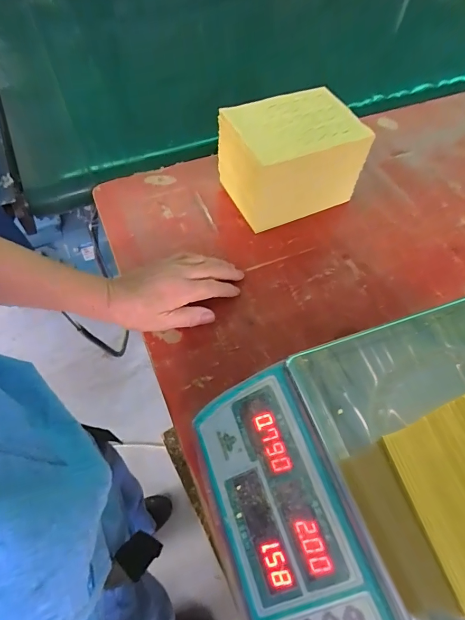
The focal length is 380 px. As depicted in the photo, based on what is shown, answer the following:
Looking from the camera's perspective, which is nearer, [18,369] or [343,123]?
[18,369]

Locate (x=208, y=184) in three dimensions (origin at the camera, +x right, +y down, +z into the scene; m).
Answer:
(-0.036, -0.191, 0.570)

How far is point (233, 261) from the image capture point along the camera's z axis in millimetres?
500

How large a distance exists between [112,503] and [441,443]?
11.74 inches

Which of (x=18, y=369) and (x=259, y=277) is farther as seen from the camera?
(x=259, y=277)

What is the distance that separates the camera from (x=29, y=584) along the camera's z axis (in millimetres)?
161

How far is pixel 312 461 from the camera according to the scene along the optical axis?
0.301 metres

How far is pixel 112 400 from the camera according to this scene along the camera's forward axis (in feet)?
4.090

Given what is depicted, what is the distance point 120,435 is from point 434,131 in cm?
115.5

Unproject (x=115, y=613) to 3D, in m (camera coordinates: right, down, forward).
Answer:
(-0.107, 0.277, 0.344)

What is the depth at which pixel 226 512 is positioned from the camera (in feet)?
1.039

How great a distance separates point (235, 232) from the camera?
1.738 feet

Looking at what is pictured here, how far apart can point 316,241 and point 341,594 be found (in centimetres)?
39.4

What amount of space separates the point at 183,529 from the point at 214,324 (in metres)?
0.905

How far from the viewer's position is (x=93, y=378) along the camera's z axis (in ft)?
4.250

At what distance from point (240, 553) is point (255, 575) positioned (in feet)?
0.060

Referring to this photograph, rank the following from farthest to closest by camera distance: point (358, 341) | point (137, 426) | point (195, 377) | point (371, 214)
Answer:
point (137, 426)
point (371, 214)
point (195, 377)
point (358, 341)

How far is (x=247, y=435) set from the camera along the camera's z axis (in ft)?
1.092

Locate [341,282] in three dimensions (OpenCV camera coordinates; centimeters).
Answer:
(14.2, -3.6, 49.2)

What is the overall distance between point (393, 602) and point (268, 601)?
0.092m

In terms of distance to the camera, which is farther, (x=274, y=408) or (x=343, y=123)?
(x=343, y=123)

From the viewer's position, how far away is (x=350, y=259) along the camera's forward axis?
50.9cm

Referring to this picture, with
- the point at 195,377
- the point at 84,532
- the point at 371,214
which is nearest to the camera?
the point at 84,532
